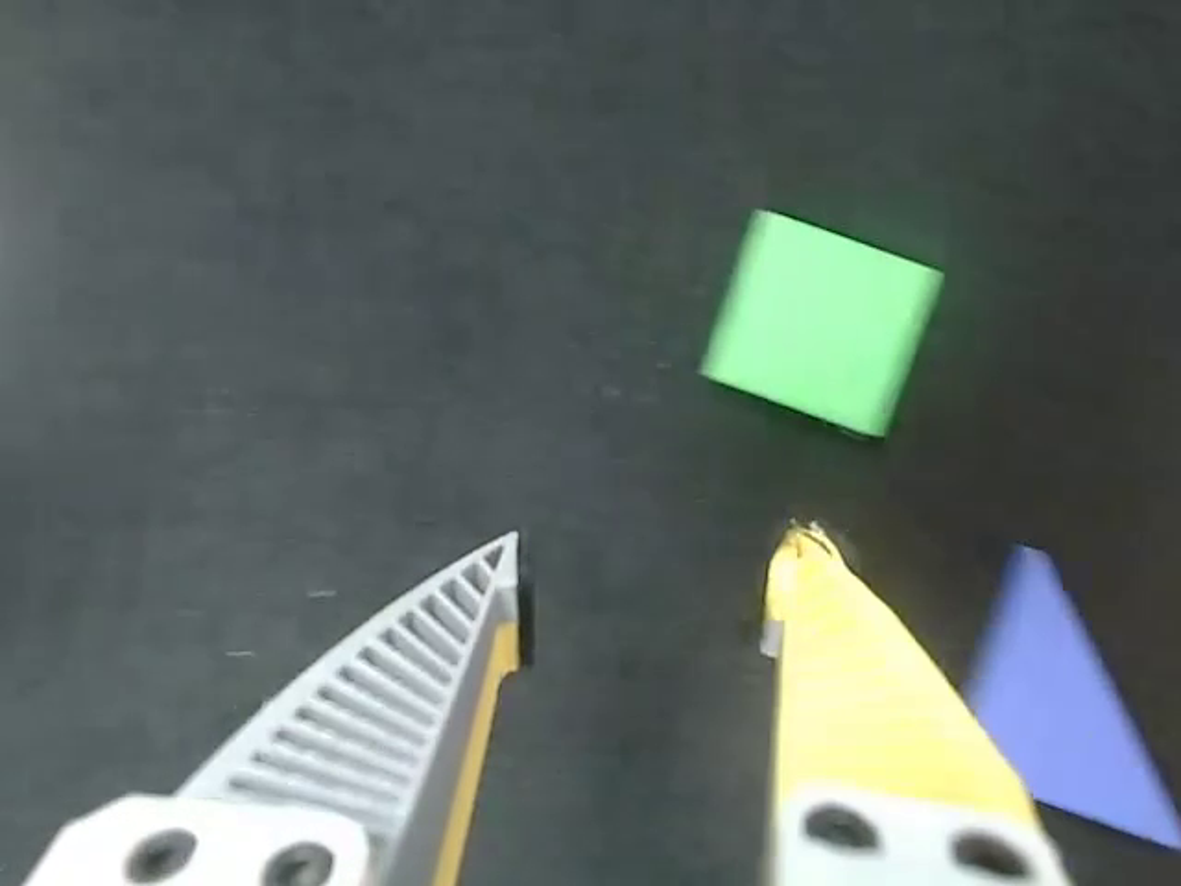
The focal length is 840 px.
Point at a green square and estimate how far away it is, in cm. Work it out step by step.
Position in the image: (820, 323)
Endpoints: (789, 409), (852, 238)
Span in pixels = sqrt((852 - 789)**2 + (409 - 238)**2) = 182 px
Real span ~ 3.5 cm
Distance from the camera = focal length * real span / span in pixels = 840 * 3.5 / 182 = 16.2 cm
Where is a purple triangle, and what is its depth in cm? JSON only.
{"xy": [1063, 700], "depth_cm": 17.0}
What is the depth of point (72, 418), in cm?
18.8
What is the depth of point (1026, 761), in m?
0.170
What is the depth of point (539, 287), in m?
0.176
